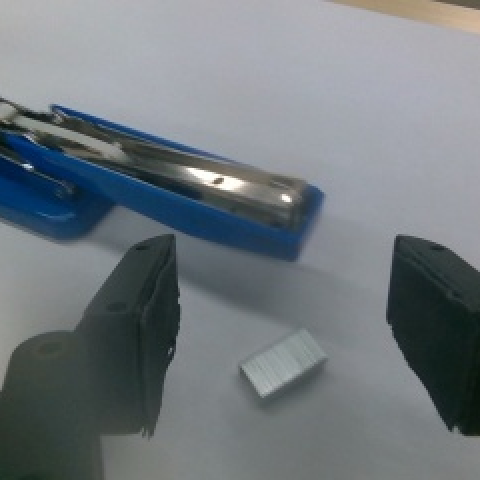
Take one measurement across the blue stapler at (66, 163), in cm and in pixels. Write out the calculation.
Actual size ≈ 4.8 cm
Opposite edges: (42, 234), (83, 115)
Apparent size = √((83 - 42)² + (234 - 115)²) = 126 px
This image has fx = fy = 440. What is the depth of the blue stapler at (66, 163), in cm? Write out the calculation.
Depth = focal length × actual size / apparent size = 440 × 4.8 / 126 = 16.8 cm
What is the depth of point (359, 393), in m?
0.131
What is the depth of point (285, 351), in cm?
13.2
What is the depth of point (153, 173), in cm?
14.3
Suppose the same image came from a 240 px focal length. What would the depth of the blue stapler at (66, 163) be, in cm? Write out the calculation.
Depth = focal length × actual size / apparent size = 240 × 4.8 / 126 = 9.1 cm
